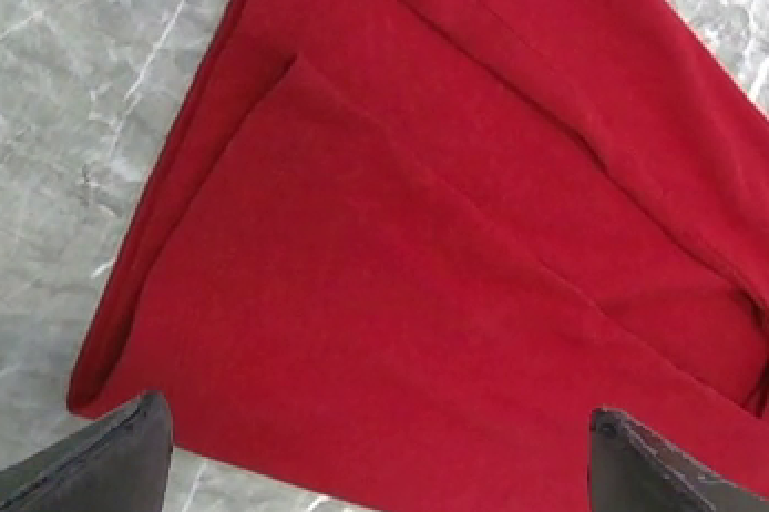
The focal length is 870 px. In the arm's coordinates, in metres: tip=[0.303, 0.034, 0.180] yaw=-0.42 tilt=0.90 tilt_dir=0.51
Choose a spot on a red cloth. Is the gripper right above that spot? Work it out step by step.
Red cloth: pixel (466, 205)
Spot straight below the gripper: (83, 289)
Offset right in the image ≈ 0.151 m
Offset up in the image ≈ 0.023 m
Image right, in the arm's axes = (cos(yaw), sin(yaw)) = (cos(-0.42), sin(-0.42)) = (0.913, -0.408)
Image up, in the arm's axes = (-sin(yaw), cos(yaw)) = (0.408, 0.913)
Move = offset right · image right + offset up · image up = 0.151 · (0.913, -0.408) + 0.023 · (0.408, 0.913) = (0.147, -0.041) m
Target = tip + move = (0.303, 0.034) + (0.147, -0.041) = (0.450, -0.007) m
Length of the move = √(0.147² + (-0.041)²) = 0.153 m
Lined up (within 0.02 m)? 0.153 ≥ 0.02, so no
